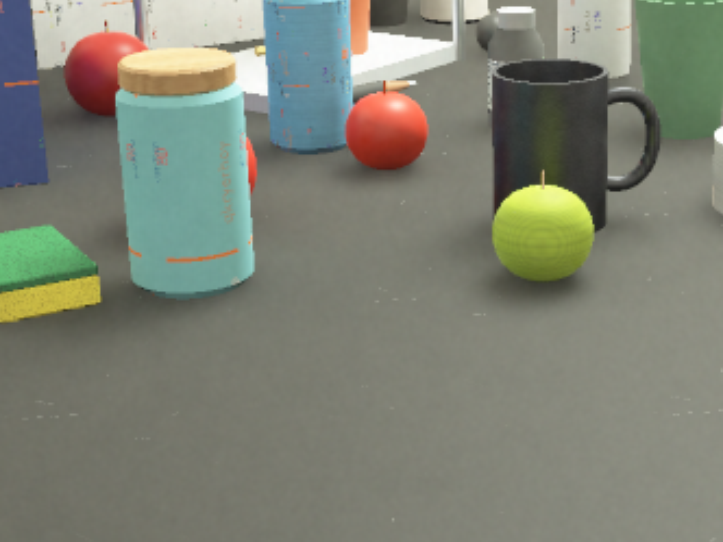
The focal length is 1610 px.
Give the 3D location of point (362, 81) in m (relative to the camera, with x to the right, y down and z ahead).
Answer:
(0.001, -0.170, 1.446)

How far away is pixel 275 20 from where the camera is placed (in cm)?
121.5

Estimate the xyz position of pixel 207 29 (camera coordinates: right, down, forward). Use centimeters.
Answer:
(-15.4, -24.4, 164.4)

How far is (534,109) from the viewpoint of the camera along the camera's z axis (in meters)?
1.005

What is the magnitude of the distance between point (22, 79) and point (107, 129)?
17.8 cm

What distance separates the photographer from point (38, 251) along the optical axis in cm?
97.0

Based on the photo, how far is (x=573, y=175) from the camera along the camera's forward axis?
1.019 meters

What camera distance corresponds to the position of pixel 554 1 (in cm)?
184.0

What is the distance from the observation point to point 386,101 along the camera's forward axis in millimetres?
1173

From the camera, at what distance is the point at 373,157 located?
3.856 ft

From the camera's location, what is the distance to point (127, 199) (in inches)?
37.34

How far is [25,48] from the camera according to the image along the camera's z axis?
1160 millimetres

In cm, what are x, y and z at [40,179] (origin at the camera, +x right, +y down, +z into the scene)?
(-23.2, -6.7, 119.2)
